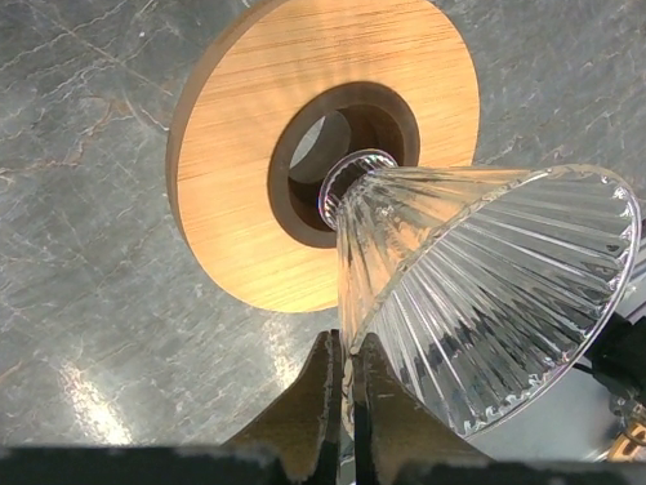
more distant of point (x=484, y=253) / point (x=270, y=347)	Point (x=270, y=347).
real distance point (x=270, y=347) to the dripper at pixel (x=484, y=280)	278 mm.
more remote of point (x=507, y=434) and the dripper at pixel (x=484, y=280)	Point (x=507, y=434).
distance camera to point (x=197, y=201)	173 mm.
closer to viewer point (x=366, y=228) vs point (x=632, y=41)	Point (x=366, y=228).
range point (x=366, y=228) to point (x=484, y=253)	40 mm.
